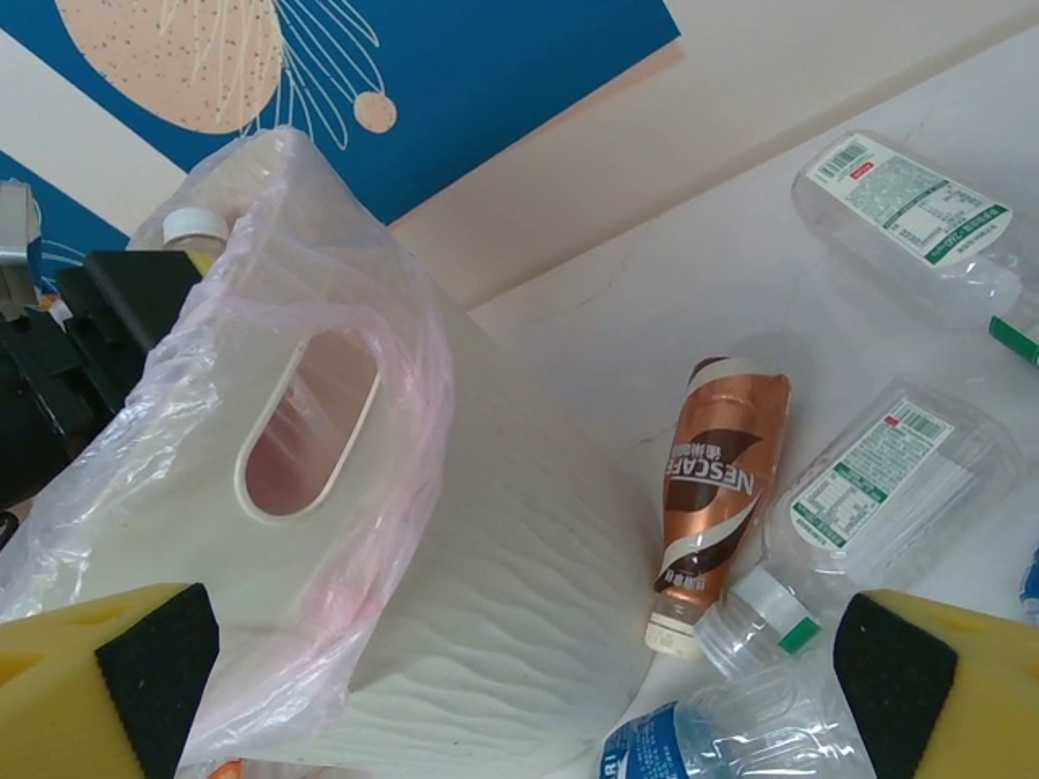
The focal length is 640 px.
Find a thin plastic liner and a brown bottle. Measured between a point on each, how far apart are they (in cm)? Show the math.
Thin plastic liner: pixel (280, 680), depth ≈ 19.7 cm
Brown bottle: pixel (723, 461), depth ≈ 33.8 cm
Offset across the image ≈ 19.1 cm
Depth offset = 33.8 - 19.7 = 14.1 cm
Distance = √(offset across the image² + depth offset²) = √(19.1² + 14.1²) = 23.7 cm
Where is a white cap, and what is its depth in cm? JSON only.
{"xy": [182, 223], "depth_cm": 32.5}
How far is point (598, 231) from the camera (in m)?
0.595
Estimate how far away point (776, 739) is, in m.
0.282
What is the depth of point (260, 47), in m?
0.483
